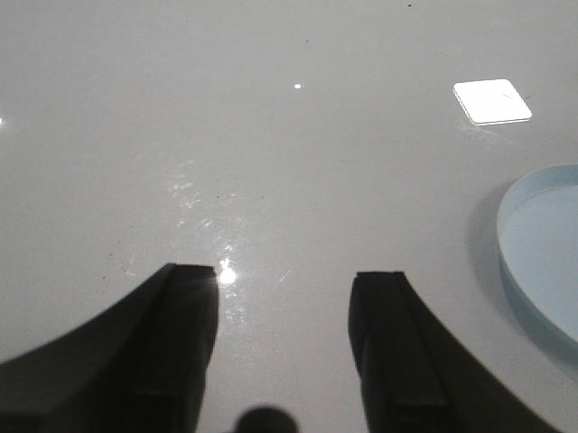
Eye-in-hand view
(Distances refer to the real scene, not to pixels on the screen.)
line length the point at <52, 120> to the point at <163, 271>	17 inches.
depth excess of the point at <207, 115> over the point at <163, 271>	14 inches.
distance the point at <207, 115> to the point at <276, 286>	8 inches.
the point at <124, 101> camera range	19 inches.
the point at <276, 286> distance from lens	13 inches.
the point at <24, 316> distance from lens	13 inches.
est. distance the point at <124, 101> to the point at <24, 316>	10 inches.
